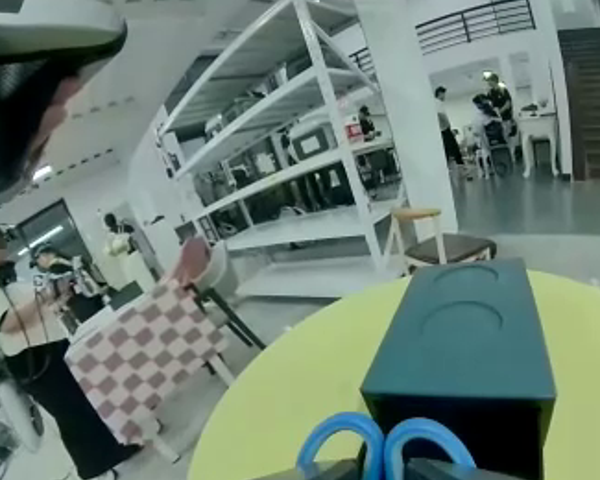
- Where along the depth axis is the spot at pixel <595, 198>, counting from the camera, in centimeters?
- 146.4 centimeters
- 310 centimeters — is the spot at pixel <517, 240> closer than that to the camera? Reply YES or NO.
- YES
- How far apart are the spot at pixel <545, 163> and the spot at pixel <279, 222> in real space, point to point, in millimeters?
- 3586 millimeters
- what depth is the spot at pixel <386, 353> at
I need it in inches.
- 8.5 inches
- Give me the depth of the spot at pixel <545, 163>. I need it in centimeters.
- 295.4 centimeters
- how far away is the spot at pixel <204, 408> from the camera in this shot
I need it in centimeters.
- 153.4 centimeters
